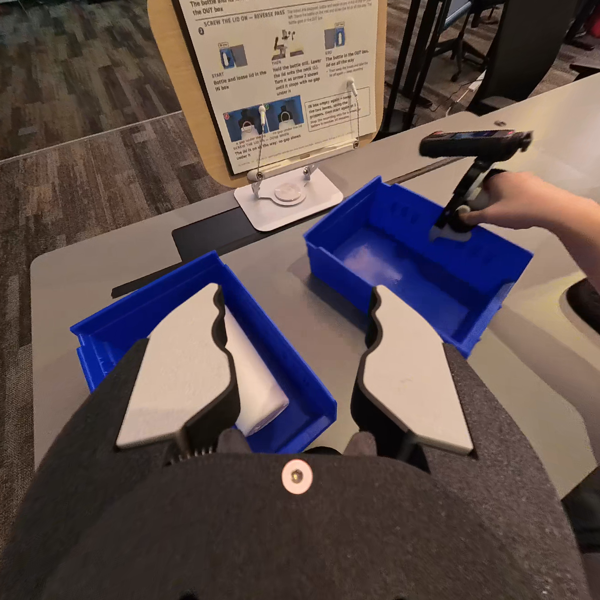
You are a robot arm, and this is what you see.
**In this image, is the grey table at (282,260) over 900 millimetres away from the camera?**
no

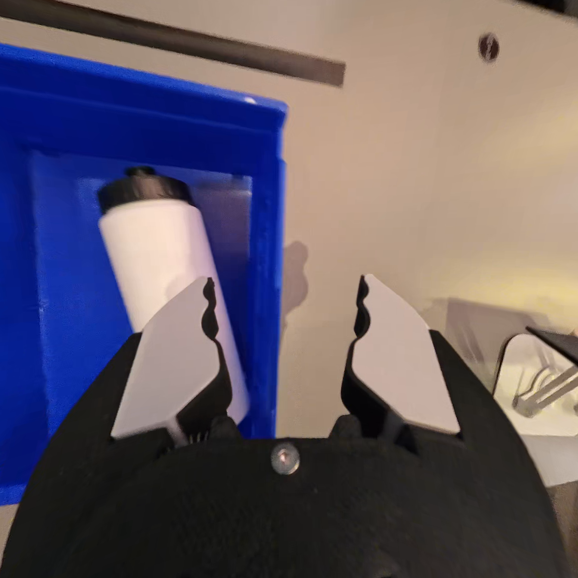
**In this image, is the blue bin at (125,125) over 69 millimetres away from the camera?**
yes

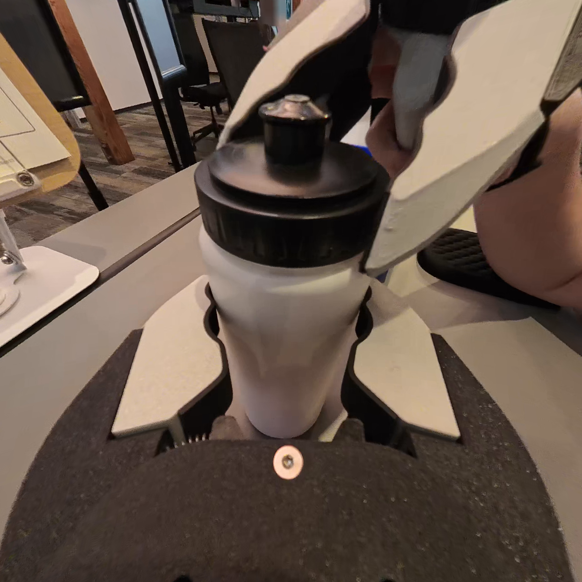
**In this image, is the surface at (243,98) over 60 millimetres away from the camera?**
yes

